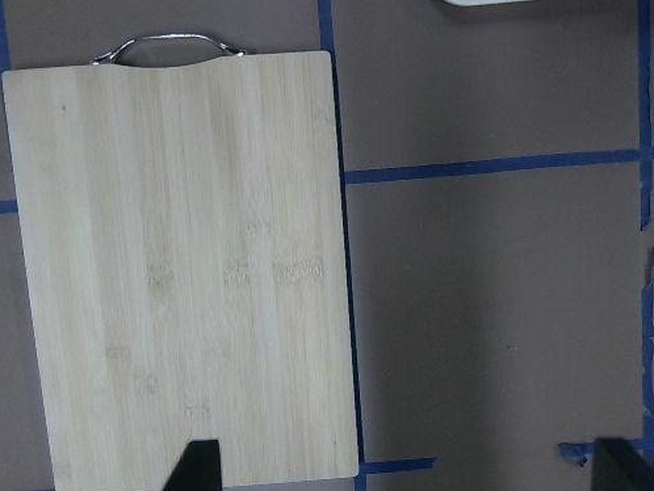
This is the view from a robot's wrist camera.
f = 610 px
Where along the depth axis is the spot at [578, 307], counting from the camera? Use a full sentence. The distance from the camera to the spot at [578, 307] is 47.4 cm.
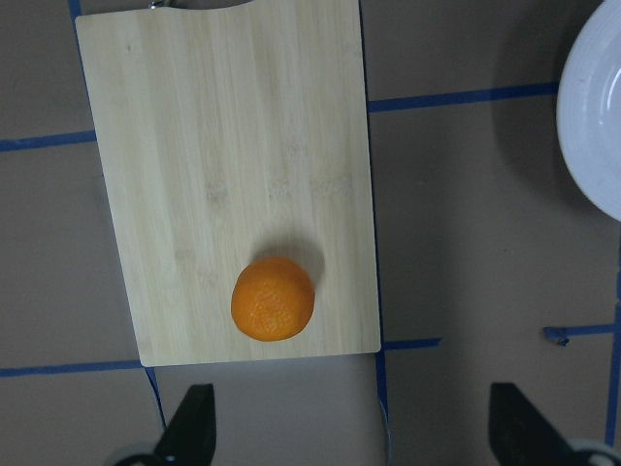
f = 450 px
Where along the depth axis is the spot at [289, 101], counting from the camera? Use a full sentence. The distance from the camera to the spot at [289, 101] is 38.0 cm.
